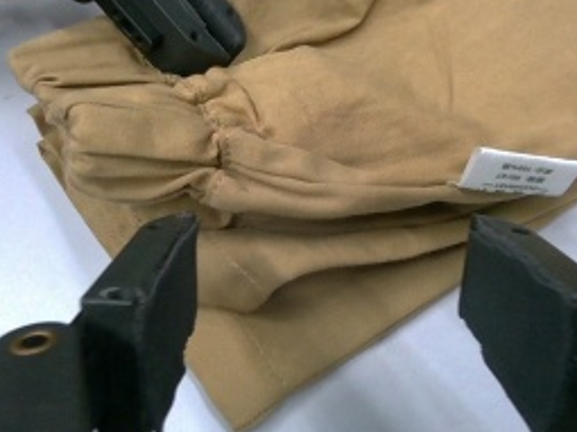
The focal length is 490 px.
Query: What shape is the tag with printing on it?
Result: The tag is roughly rectangular.
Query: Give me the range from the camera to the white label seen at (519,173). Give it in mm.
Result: approx. 103 millimetres
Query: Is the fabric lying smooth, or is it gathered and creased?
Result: Gathered and creased
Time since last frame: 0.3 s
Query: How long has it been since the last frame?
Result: 0.3 s
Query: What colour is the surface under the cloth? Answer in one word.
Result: White
